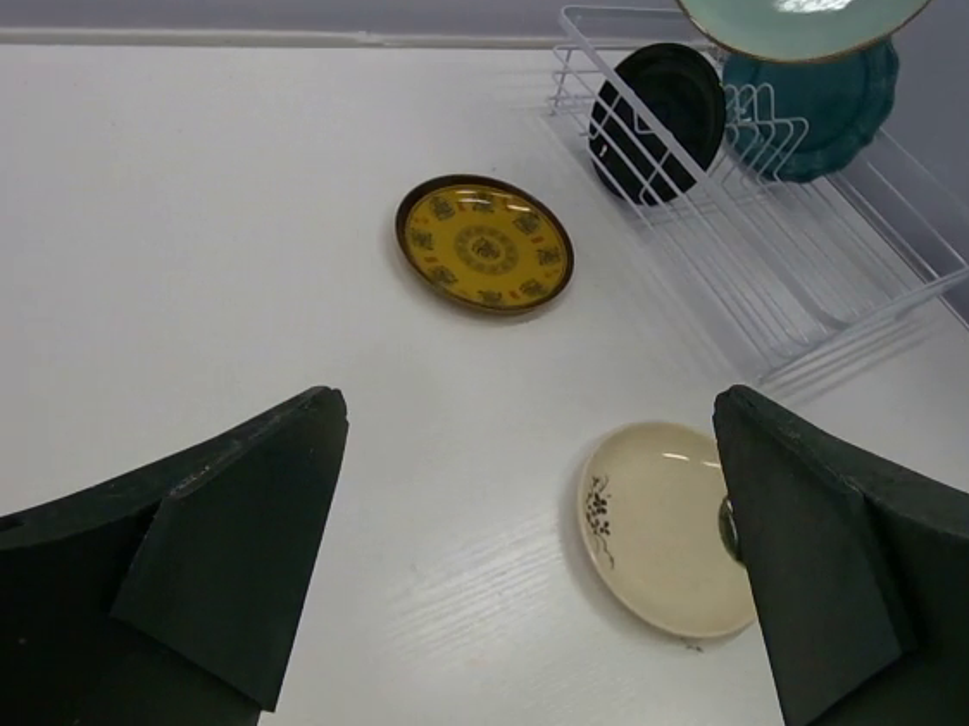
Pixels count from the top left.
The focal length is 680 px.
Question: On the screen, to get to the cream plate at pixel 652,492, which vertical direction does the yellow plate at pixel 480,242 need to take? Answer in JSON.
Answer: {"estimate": "down"}

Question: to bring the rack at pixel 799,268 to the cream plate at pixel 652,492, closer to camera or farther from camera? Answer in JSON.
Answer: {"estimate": "closer"}

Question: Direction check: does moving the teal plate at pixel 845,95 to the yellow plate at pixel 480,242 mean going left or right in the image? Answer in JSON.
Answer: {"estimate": "left"}

